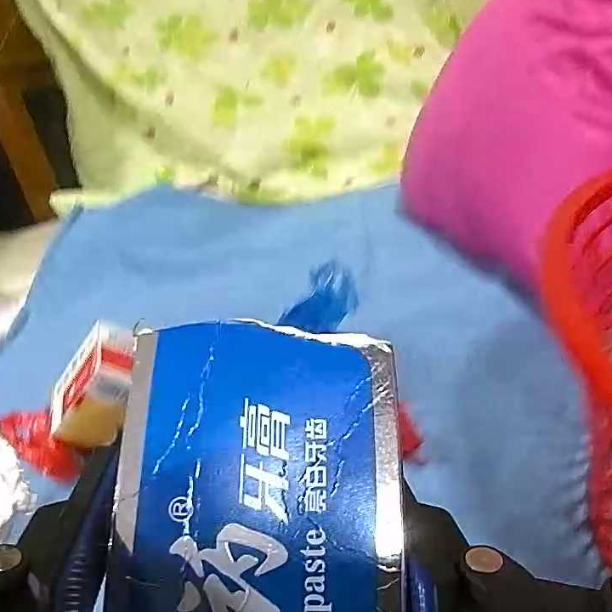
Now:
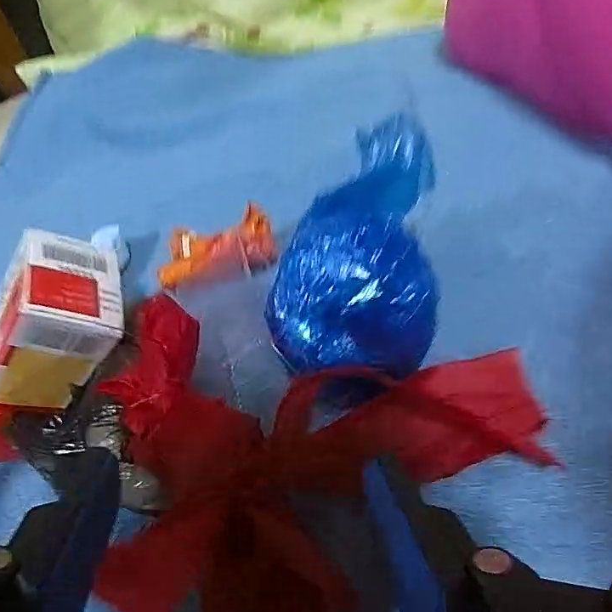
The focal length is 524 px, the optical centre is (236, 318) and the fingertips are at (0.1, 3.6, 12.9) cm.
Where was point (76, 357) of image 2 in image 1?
[123, 406]
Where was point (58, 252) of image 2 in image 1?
[118, 339]
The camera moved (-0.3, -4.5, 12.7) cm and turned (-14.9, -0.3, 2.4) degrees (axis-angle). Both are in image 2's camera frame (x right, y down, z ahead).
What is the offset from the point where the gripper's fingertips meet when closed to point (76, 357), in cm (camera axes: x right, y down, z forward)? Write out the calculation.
Same point in image 1: (123, 406)
Lens distortion: small
Without the rotation = (123, 406) rotated by (14.9, 0.3, -2.4) degrees = (128, 273)
Parallax in y = 273 - 357 = -84 px
Pixels from centre = 273 - 318 = -45 px
Depth = (focal length * move down - pixels from centre * move ahead) / parallax = (524 * (-4.5) - (-45) * 12.7) / (-84) = (-2358 - (-571.5)) / (-84) = -1786.5 / (-84) = 21.3 cm
Right of the camera: about -6.7 cm
Down from the camera: about 1.6 cm
From the fingertips = (right, down, depth) - fingertips = (-6.7, 1.6, 21.3) - (0.1, 3.6, 12.9) = (-6.8, -2.0, 8.4) cm
Between the fingers? no
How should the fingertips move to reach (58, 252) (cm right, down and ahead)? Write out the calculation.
Same point in image 1: (118, 339)
Lens distortion: too large to triangulate
Depth: about 21.6 cm
Right of the camera: about -7.7 cm
Down from the camera: about -2.9 cm
From the fingertips = (right, down, depth) - fingertips = (-7.7, -2.9, 21.6) - (0.1, 3.6, 12.9) = (-7.8, -6.5, 8.7) cm
Between the fingers? no
